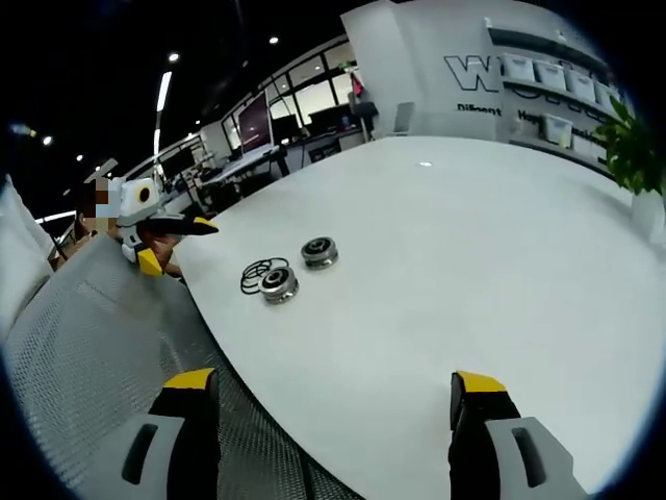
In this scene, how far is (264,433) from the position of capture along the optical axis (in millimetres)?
118

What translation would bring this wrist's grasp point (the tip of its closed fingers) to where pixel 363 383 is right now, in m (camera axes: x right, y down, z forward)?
(0.015, 0.020, 0.010)

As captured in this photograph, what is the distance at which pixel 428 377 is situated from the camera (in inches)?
4.94

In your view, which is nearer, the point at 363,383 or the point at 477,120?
the point at 363,383

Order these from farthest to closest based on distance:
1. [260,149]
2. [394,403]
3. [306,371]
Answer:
[260,149], [306,371], [394,403]

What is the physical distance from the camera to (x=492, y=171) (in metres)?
0.399

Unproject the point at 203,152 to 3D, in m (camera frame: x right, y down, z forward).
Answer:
(-3.260, -2.773, 4.189)

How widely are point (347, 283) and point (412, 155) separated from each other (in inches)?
23.05

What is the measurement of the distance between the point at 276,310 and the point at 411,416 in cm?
15.8

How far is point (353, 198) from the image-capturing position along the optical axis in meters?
0.401

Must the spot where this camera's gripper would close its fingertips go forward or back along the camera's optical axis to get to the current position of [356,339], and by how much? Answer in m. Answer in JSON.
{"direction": "forward", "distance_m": 0.042}

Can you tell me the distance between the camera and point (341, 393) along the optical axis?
0.133 m

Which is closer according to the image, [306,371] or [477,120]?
[306,371]

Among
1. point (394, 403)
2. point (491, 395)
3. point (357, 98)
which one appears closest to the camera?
point (491, 395)

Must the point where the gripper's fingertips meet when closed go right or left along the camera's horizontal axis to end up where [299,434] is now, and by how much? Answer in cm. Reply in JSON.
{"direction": "left", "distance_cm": 2.8}

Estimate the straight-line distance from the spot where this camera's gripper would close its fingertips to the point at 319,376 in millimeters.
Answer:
34

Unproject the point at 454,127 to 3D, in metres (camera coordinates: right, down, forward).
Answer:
(0.708, -0.824, 0.990)

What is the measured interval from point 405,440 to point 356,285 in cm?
14.7

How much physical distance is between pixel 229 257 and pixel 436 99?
8.118 ft

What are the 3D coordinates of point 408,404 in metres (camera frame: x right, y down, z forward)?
(0.046, 0.089, 0.115)

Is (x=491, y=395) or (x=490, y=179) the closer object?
(x=491, y=395)

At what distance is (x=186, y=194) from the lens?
9.653 ft

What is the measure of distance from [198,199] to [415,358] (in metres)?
4.046

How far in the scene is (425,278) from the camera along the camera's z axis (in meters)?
0.199

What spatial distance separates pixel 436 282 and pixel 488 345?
0.079 m

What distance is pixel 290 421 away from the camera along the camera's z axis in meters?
0.122

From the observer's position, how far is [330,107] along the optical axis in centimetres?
281.5
